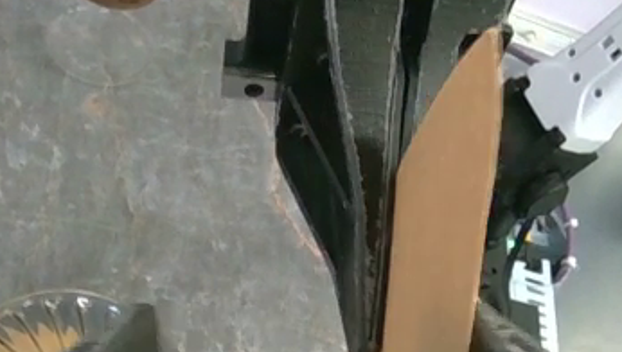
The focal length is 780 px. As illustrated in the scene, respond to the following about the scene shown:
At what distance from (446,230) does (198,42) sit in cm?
56.9

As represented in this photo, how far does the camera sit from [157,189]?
0.58 meters

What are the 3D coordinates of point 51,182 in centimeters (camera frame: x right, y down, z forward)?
(-18.5, 0.5, 55.4)

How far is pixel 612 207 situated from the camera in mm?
744

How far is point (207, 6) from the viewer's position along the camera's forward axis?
0.71m

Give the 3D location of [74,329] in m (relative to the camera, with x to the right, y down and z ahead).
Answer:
(-0.115, 0.075, 0.374)

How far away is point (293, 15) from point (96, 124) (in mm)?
412

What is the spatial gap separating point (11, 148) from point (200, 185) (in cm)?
13.8

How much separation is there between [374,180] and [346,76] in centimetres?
2.6

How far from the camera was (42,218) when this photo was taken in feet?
1.75

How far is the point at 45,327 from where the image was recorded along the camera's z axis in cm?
37.5

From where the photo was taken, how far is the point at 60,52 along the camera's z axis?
0.62 meters

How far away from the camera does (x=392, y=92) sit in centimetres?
18.8

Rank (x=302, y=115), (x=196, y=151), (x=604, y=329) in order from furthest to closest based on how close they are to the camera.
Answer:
1. (x=604, y=329)
2. (x=196, y=151)
3. (x=302, y=115)

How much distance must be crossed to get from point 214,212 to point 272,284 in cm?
7.0

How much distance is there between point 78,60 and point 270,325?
264 mm

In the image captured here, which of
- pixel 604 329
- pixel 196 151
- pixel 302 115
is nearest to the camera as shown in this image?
pixel 302 115

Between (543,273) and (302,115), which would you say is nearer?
(302,115)

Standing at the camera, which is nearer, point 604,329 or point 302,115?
point 302,115

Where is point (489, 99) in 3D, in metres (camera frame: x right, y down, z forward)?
(0.028, -0.012, 0.123)

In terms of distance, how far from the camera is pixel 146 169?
587 mm

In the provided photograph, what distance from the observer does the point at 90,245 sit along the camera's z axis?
0.54 m
